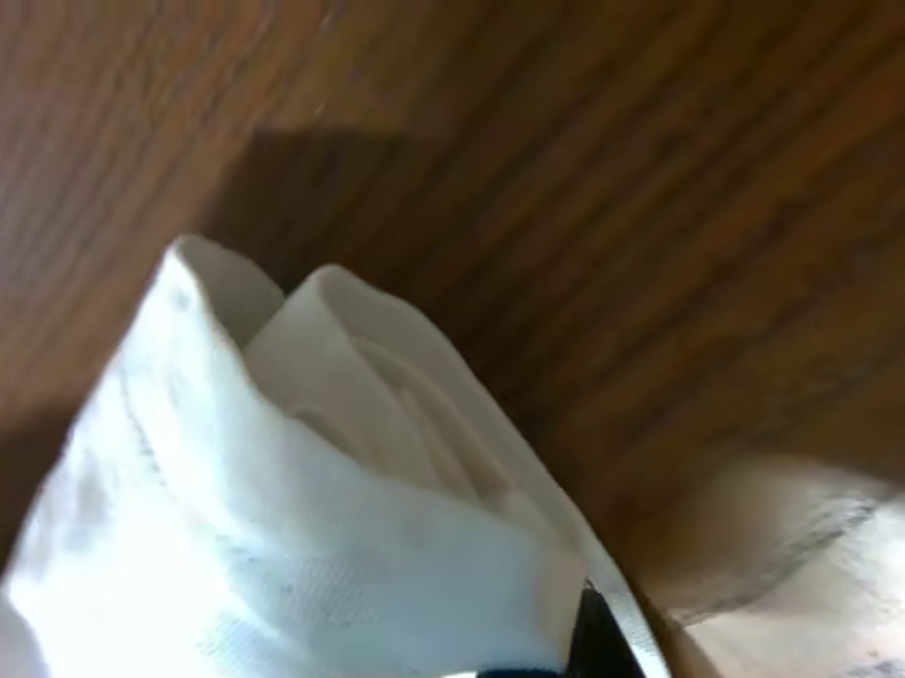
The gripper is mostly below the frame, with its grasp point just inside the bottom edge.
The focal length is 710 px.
the white cloth seen at (249, 469) lateral side vs the fingertips - left
camera-to-white cloth seen at (249, 469) distance - 7.5 centimeters
Fingers up or down in cam image for the white cloth seen at (249, 469) - up
